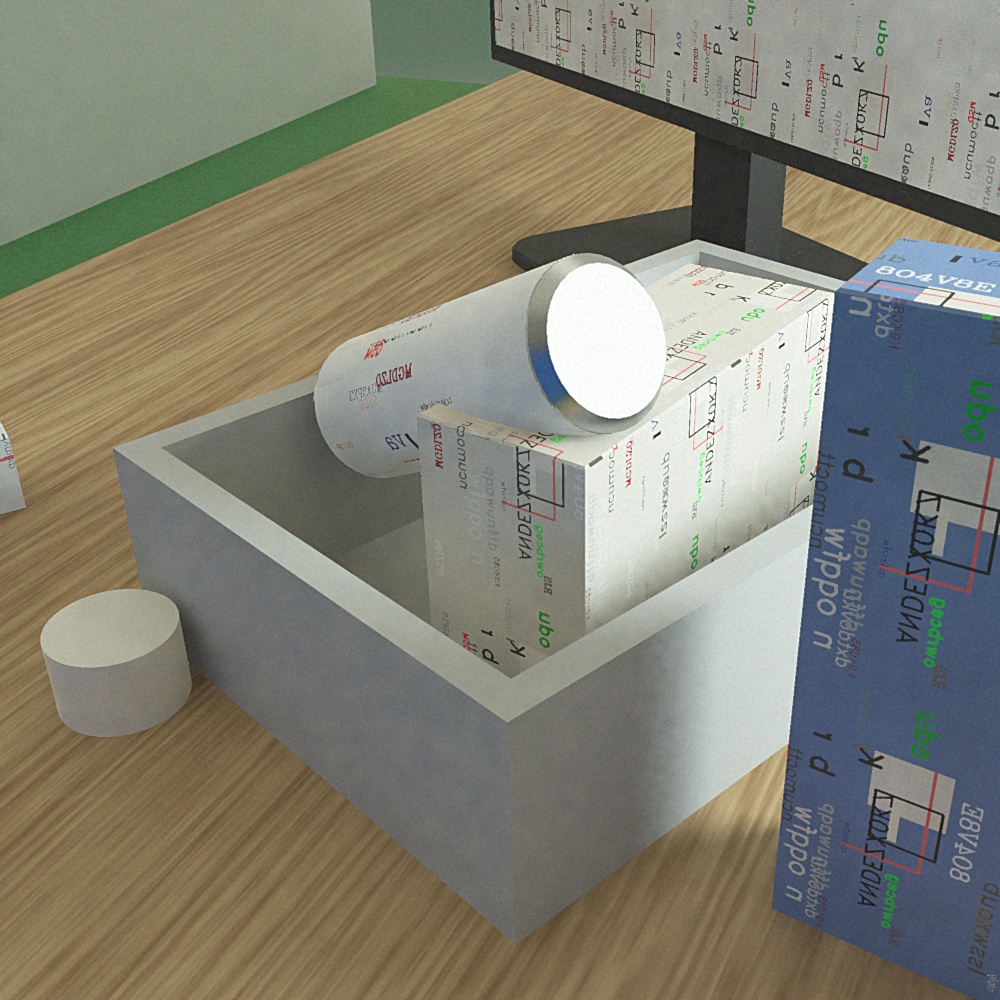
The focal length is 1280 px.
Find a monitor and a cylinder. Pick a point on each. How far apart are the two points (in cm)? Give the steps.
Monitor: pixel (782, 101), depth ≈ 65.6 cm
Cylinder: pixel (117, 662), depth ≈ 40.7 cm
Offset in the image plane ≈ 36.9 cm
Depth offset = 65.6 - 40.7 = 24.9 cm
Total distance = sqrt(offset in the image plane^2 + depth offset^2) = sqrt(36.9^2 + 24.9^2) = 44.5 cm
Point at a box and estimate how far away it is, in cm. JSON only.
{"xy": [636, 491], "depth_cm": 38.6}
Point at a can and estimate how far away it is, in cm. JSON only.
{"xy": [499, 364], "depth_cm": 36.9}
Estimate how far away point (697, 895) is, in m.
0.352
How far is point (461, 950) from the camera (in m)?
0.338
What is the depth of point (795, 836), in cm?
33.0
